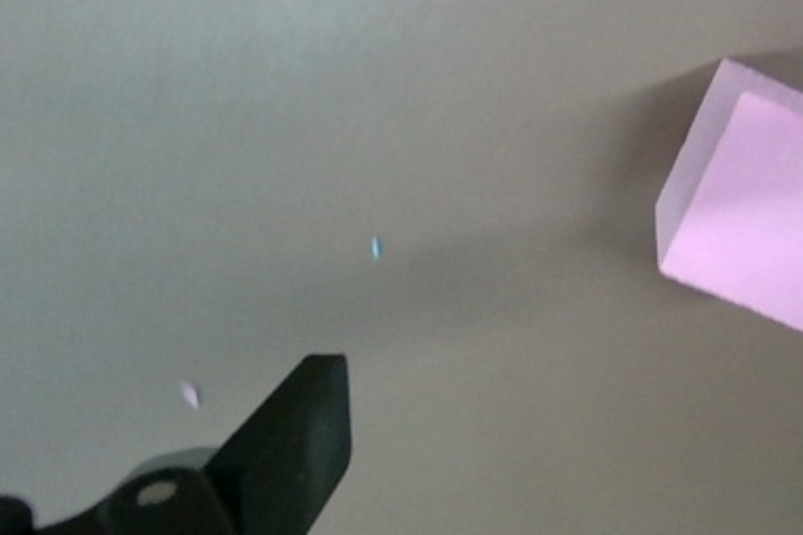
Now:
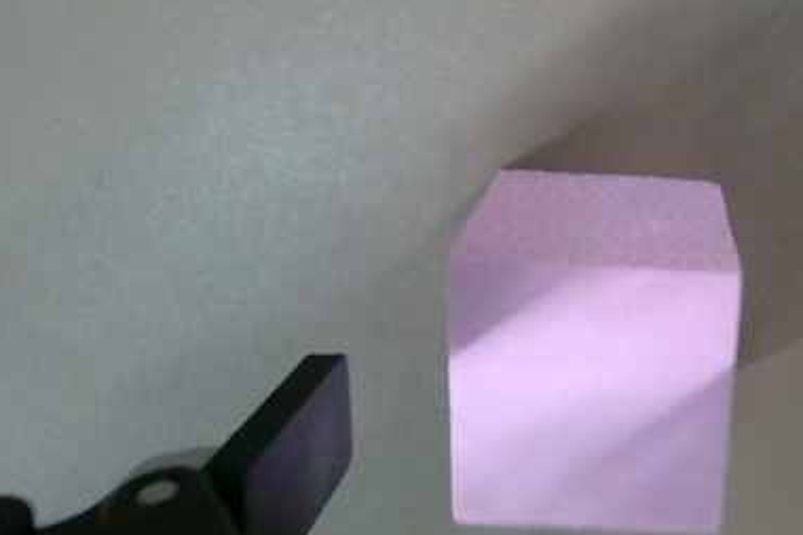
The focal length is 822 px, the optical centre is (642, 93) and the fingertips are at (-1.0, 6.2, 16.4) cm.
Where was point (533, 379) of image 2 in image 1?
[755, 194]
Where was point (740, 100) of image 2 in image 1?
out of view
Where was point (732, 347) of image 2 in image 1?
out of view
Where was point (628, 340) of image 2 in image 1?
out of view
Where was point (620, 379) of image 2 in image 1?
out of view
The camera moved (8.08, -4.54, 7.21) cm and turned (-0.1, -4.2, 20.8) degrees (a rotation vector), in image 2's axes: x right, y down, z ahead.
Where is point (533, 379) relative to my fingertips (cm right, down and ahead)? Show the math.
Same point in image 1: (755, 194)
Lens distortion: small
Corrected for the turn = (755, 194) rotated by (0.1, 4.2, -20.8) degrees = (845, 136)
Shift in x = 845 - 533 = 312 px
Pixels from centre = 845 - 642 = 203 px
Depth = (focal length * move right - pixels from centre * move ahead) / shift = (822 * 8.08 - 203 * 7.21) / 312 = (6641.76 - 1463.63) / 312 = 5178.13 / 312 = 16.6 cm
Right of the camera = (x - centre x) * depth / focal length = (533 - 642) * 16.6 / 822 = -2.2 cm
Down from the camera = (y - centre y) * depth / focal length = (379 - 93) * 16.6 / 822 = 5.8 cm
Offset = (right, down, depth) - fingertips = (-2.2, 5.8, 16.6) - (-1.0, 6.2, 16.4) = (-1.2, -0.4, 0.2) cm
If I closed now, would that point be between the fingertips? yes
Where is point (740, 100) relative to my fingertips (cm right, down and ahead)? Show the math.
Same point in image 1: out of view, so can't triangulate
Estimated depth: about 21.5 cm
Right of the camera = (x - centre x) * depth / focal length = (740 - 642) * 21.5 / 822 = 2.6 cm
Down from the camera = (y - centre y) * depth / focal length = (100 - 93) * 21.5 / 822 = 0.2 cm
Offset = (right, down, depth) - fingertips = (2.6, 0.2, 21.5) - (-1.0, 6.2, 16.4) = (3.6, -6.0, 5.1) cm
If I closed now, would that point be between the fingertips? no
